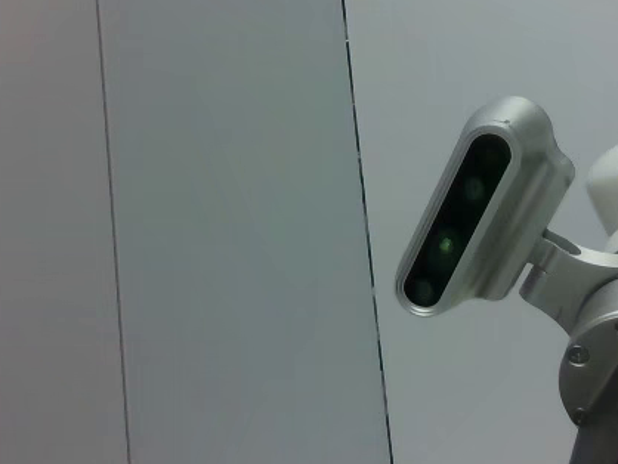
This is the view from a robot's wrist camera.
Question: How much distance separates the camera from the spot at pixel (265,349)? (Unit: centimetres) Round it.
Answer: 77 centimeters

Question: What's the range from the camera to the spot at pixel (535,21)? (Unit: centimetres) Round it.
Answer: 86 centimeters

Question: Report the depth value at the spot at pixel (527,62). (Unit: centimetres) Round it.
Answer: 87 centimeters

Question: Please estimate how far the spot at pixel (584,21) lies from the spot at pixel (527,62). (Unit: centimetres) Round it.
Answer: 6 centimeters

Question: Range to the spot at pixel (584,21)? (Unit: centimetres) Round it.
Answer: 85 centimeters

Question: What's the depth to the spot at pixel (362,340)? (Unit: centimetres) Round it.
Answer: 92 centimeters

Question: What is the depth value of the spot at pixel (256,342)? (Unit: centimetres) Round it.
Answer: 76 centimeters

